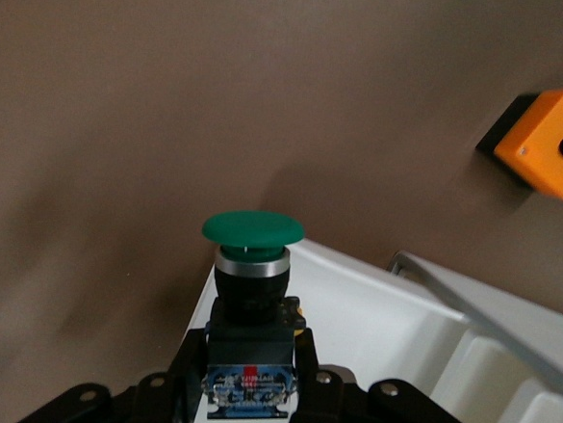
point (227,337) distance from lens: 13.6 centimetres.
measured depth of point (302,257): 33.1 centimetres.
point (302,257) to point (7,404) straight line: 39.6 centimetres.
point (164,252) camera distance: 39.6 centimetres.
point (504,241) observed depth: 43.0 centimetres.
